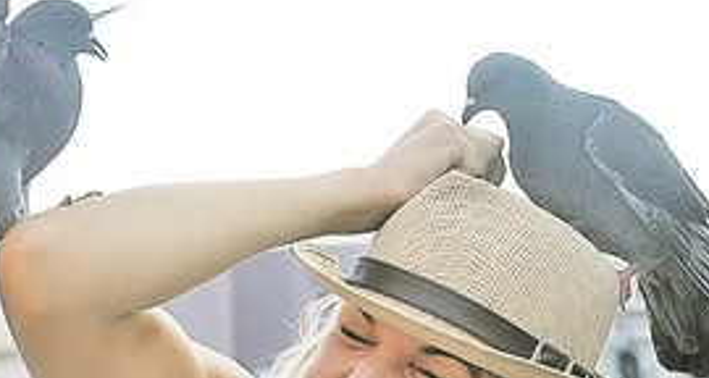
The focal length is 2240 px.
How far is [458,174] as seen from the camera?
1482 millimetres

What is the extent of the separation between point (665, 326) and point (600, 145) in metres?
0.14

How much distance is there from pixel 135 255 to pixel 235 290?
189 inches

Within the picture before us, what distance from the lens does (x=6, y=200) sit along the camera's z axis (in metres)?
1.42

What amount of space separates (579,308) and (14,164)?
382 mm

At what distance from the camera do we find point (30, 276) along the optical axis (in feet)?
4.53

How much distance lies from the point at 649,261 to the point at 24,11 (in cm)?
47

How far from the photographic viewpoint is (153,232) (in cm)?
138

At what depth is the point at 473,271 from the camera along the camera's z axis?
145 cm

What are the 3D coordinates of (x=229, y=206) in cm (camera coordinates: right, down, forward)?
(-8, 1, 140)

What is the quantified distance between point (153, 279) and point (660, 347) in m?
0.44

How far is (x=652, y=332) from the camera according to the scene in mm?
1620

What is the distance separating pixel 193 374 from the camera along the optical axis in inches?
58.8

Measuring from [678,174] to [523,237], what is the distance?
0.56ft

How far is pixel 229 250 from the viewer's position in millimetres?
1391

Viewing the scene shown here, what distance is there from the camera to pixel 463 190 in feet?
4.84

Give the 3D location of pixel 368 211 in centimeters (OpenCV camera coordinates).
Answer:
(1, 1, 146)

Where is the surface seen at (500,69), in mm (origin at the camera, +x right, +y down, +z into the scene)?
(102, -84, 1574)
